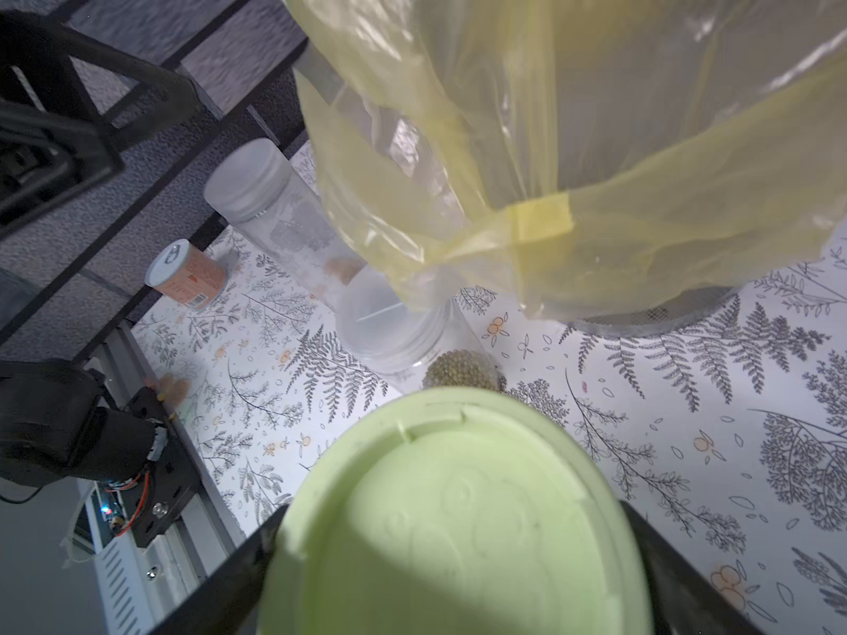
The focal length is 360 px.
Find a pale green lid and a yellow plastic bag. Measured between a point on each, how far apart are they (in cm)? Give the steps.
Pale green lid: at (456, 523), depth: about 8.4 cm
Yellow plastic bag: at (515, 111), depth: about 9.6 cm
Difference in the image plane: about 9.9 cm
Depth difference = 9.6 - 8.4 = 1.2 cm
Distance = sqrt(difference in the image plane^2 + depth difference^2) = sqrt(9.9^2 + 1.2^2) = 10.0 cm
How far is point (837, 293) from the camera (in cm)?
22.9
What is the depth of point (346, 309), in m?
0.202
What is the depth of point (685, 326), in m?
0.254
